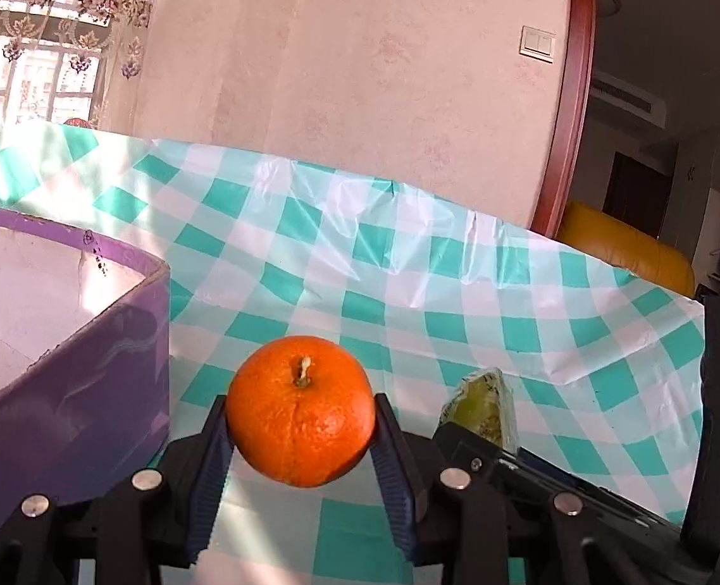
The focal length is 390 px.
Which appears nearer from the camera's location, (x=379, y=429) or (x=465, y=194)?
(x=379, y=429)

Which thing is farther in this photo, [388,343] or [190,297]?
[388,343]

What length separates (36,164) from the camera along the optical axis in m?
0.279

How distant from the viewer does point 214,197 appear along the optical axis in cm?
52.1

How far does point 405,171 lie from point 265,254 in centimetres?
59.1

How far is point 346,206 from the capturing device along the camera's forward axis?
55.9 cm

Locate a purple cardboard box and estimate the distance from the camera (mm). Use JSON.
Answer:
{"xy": [8, 438], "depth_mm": 74}

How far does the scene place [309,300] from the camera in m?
0.493

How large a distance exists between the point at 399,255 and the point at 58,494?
50.6 centimetres

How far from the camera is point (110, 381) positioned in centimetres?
13.5

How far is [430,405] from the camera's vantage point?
1.132 feet

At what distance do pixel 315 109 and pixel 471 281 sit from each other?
73.5 centimetres

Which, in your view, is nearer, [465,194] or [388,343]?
[388,343]

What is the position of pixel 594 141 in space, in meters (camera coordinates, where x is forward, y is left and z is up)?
(3.816, -2.869, 1.794)

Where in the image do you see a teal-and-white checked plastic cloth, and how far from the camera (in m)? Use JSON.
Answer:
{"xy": [432, 286], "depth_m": 0.555}

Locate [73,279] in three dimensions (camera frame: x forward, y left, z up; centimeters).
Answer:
(20.9, 19.0, 1.1)

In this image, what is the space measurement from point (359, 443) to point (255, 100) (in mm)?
1097

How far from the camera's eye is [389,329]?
0.482 metres

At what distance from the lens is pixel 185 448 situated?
0.081 m
